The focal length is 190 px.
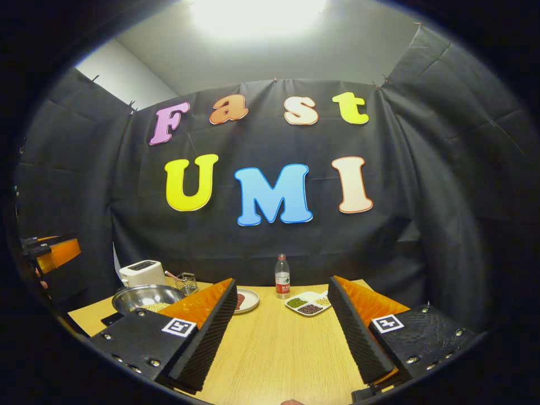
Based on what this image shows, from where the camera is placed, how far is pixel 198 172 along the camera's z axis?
2.846 feet

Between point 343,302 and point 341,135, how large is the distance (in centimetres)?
90.8

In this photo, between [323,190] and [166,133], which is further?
[166,133]

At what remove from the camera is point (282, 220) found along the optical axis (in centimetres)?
80.3

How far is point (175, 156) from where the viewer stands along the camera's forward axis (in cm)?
89.5

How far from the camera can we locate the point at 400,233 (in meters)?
0.690

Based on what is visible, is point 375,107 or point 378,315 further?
point 375,107

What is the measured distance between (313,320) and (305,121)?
101.2cm

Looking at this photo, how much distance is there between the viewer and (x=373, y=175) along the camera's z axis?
0.757 meters

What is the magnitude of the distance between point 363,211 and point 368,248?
0.198 metres

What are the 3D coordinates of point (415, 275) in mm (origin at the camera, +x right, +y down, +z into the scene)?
(735, 419, 610)

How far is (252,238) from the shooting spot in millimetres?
812

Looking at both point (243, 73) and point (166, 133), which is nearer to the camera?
point (166, 133)

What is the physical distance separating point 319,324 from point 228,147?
37.50 inches

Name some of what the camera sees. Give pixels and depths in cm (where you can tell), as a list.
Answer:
- cooktop (109,319)
- wooden table (277,354)
- white toaster (142,273): 54.8 cm
- small wire basket (187,282)
- bottle (282,275): 65.7 cm

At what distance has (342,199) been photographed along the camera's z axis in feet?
2.535

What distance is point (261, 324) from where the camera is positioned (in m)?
0.471

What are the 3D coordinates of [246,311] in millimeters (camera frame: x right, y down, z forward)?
(-95, 458, 552)
